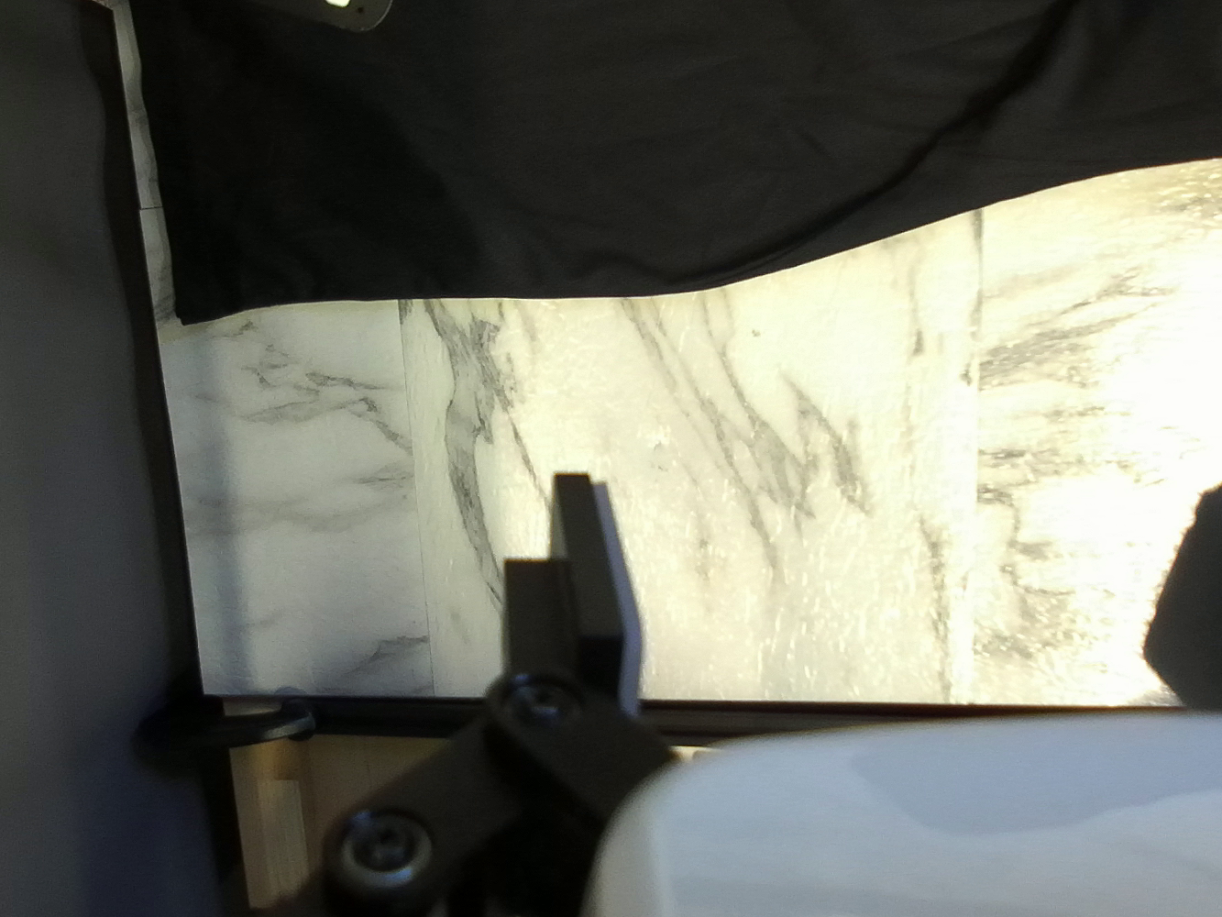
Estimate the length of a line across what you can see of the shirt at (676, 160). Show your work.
Real size ≈ 53.7 cm
Edge pixels: (159, 160), (1192, 160)
Apparent size = 1192 - 159 = 1033 px
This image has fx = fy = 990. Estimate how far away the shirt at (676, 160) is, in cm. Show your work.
Depth = focal length * real size / apparent size = 990 * 53.7 / 1033 = 51.5 cm
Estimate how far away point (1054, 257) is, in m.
0.489
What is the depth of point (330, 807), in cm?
65.9
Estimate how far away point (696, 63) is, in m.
0.508
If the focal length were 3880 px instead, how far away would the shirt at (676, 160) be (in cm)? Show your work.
Depth = focal length * real size / apparent size = 3880 * 53.7 / 1033 = 201.7 cm
